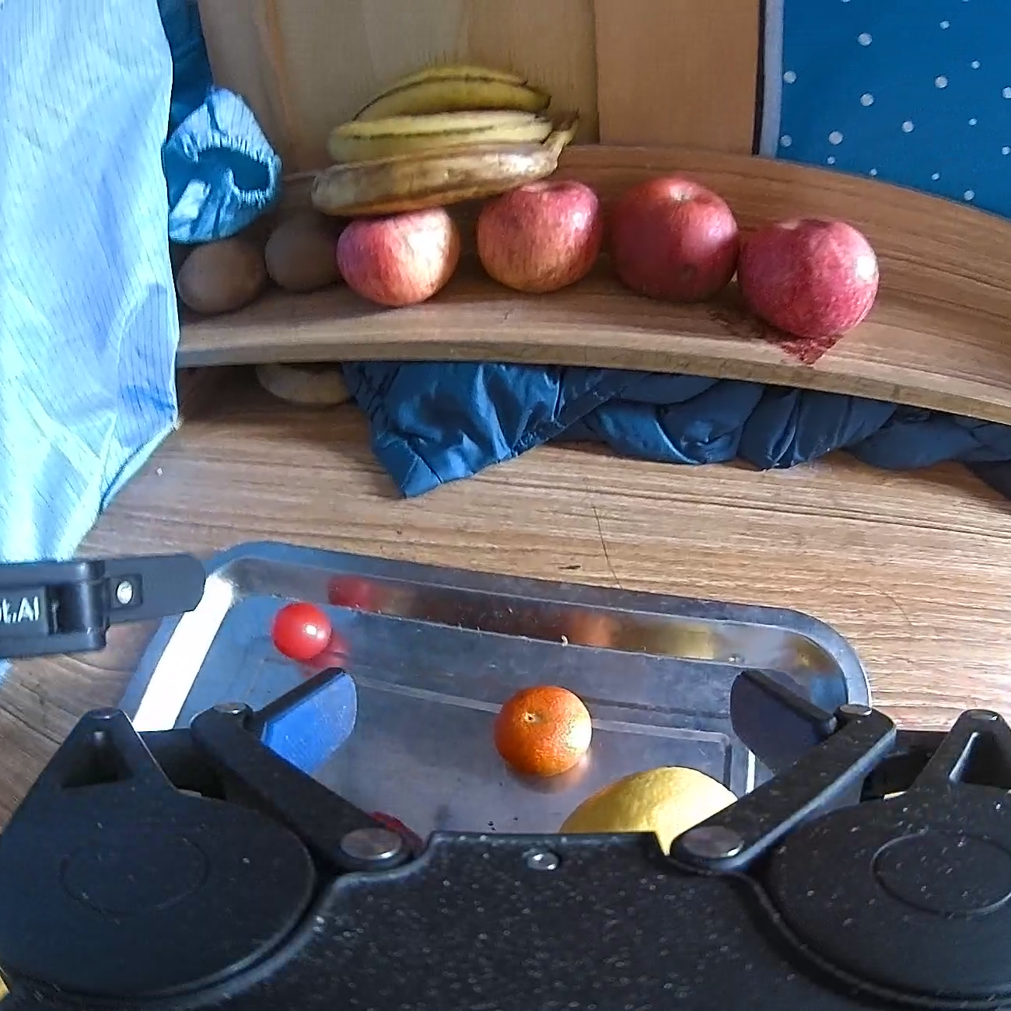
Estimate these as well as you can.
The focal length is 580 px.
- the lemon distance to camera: 14.3 cm.
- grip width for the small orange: 3.4 cm.
